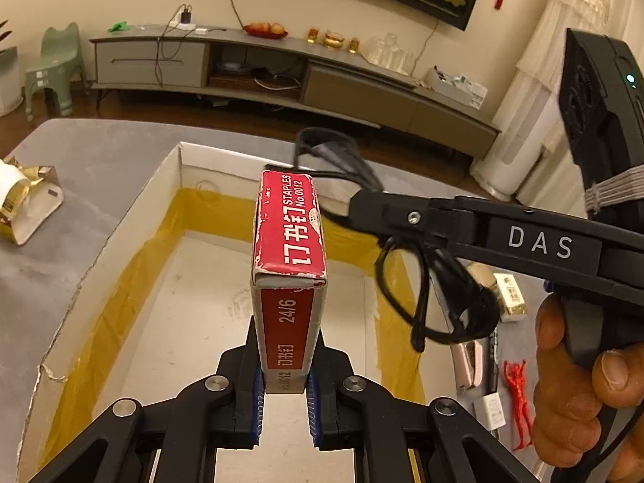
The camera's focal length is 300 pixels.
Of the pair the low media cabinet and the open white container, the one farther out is the low media cabinet.
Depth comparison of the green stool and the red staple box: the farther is the green stool.
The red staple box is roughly 1.5 cm across.
